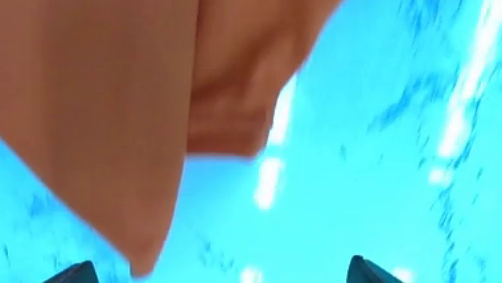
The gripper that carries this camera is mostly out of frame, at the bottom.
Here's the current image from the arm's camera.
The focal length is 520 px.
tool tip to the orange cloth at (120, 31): 8.6 centimetres
